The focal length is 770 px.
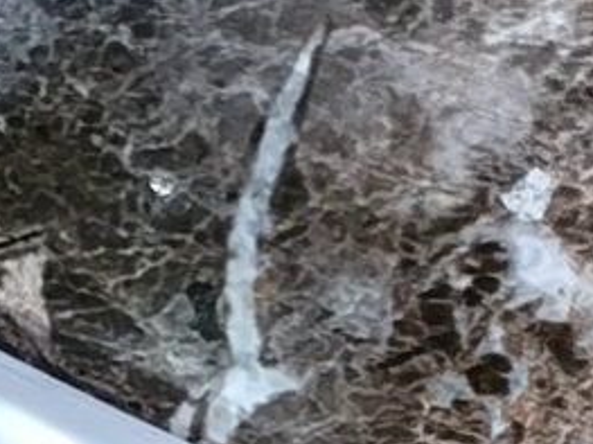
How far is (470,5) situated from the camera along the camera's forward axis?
84mm

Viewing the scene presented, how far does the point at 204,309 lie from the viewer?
4.20 inches

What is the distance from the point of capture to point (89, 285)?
0.371 ft

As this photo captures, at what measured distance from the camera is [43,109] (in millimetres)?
108

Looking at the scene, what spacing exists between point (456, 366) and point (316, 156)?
3.1 centimetres

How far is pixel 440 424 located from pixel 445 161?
1.34 inches

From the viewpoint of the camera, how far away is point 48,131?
10.8 centimetres

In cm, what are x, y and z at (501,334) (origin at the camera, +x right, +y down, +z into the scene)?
(2.5, 1.3, 9.2)

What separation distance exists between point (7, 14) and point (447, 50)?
6.4 cm

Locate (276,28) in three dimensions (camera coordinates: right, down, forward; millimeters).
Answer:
(-2, -23, 92)

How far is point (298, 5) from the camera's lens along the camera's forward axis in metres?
0.091

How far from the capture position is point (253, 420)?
0.108 m

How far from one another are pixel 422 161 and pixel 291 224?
0.062 feet

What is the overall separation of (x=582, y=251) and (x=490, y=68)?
23 mm

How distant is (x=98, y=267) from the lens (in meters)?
0.111

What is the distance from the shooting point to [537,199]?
0.087 meters

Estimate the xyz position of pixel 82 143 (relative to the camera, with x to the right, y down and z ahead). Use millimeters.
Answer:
(-30, -11, 107)
